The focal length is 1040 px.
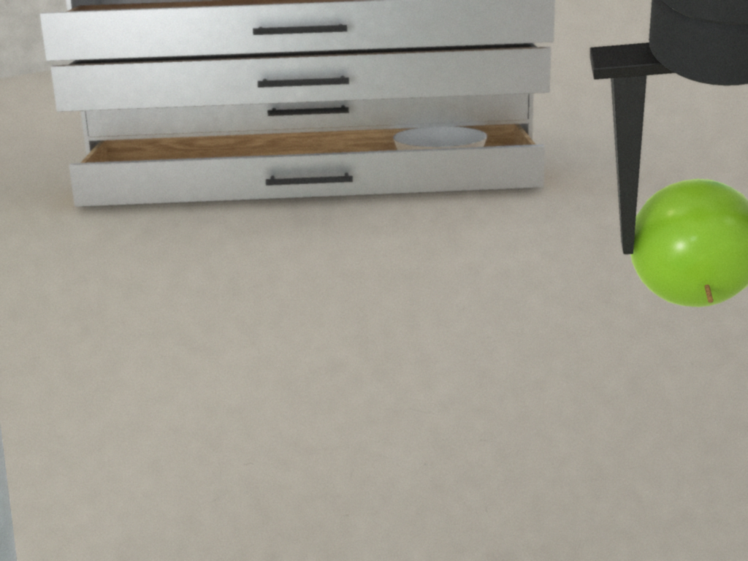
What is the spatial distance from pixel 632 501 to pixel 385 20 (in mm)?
997

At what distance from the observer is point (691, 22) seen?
1.355ft

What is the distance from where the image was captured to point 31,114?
2654 millimetres

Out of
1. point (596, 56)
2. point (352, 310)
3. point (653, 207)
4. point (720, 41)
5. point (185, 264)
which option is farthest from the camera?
point (185, 264)

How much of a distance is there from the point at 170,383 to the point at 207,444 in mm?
153

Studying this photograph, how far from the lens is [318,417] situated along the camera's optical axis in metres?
1.066

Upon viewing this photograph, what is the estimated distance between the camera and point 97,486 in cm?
95.4

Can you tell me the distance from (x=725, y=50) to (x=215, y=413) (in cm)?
77.1

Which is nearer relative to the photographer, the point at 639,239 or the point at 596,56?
the point at 596,56

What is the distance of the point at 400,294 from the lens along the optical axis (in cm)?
138.4

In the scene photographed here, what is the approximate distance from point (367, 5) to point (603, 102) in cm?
108.0

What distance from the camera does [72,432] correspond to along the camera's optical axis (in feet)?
3.451

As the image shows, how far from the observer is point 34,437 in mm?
1046

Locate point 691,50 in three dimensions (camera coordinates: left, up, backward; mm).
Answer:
(-128, 93, -419)

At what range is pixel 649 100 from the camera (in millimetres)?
2574

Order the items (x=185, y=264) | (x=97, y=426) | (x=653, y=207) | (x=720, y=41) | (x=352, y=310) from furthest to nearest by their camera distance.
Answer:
(x=185, y=264) → (x=352, y=310) → (x=97, y=426) → (x=653, y=207) → (x=720, y=41)

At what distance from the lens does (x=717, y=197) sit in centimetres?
51.1

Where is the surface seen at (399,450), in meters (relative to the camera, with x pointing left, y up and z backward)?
(-0.024, -0.164, -0.998)

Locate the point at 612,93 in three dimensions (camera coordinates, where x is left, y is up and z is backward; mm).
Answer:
(-108, 84, -469)

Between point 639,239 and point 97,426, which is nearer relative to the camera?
point 639,239

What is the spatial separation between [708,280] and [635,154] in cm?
7.9

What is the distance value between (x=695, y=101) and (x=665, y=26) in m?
2.242
